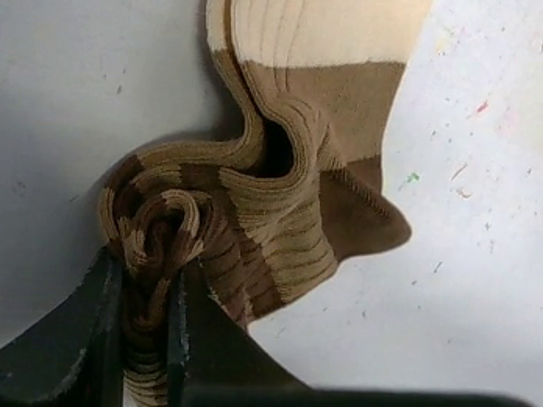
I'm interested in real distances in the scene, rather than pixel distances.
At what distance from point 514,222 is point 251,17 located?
8.70 inches

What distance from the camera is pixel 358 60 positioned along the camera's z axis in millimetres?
176

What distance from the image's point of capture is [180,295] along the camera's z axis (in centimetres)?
11.1

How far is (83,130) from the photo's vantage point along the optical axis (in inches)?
5.22

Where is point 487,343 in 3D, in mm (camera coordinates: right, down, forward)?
(126, 83, 386)

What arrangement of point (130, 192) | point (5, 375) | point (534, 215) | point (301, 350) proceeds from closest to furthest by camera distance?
point (5, 375) → point (130, 192) → point (301, 350) → point (534, 215)

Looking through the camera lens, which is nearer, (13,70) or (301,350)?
(13,70)

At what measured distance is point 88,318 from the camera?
95 millimetres

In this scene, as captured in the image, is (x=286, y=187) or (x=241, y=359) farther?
(x=286, y=187)

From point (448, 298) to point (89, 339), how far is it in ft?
0.832

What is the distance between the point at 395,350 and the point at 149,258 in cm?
19.6

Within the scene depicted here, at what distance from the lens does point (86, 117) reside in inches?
5.18

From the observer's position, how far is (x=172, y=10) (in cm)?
13.3

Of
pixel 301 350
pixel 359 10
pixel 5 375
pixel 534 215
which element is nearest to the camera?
pixel 5 375

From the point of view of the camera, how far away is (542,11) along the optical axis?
238 mm

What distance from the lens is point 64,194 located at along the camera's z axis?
13.7 cm

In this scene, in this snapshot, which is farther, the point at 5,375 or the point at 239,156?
the point at 239,156

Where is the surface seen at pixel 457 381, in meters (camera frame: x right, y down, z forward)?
(0.109, 0.106, 0.386)

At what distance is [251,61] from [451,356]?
0.262 metres

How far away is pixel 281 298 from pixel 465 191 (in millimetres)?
113

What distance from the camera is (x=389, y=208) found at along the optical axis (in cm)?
19.4

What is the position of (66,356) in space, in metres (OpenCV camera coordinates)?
(-0.028, 0.021, 0.080)

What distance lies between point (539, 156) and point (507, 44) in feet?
0.274
